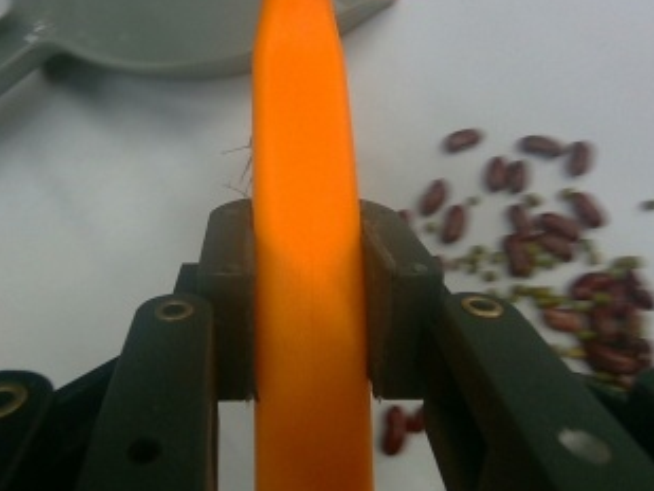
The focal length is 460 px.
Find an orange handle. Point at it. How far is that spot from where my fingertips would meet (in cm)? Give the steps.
Where the fingertips would meet: at (301, 278), depth ≈ 11.2 cm
Orange handle: at (312, 413), depth ≈ 8.2 cm
Forward = object depth - fingertip depth = 8.2 - 11.2 = -3.0 cm
Right of the fingertips ≈ -0.1 cm
Down from the fingertips ≈ 2.2 cm
Total distance = √(forward² + right² + down²) = √((-3.0)² + (-0.1)² + 2.2²) = 3.7 cm
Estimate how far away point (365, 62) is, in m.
0.217
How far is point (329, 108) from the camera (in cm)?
9.1
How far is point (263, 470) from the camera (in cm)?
8.2
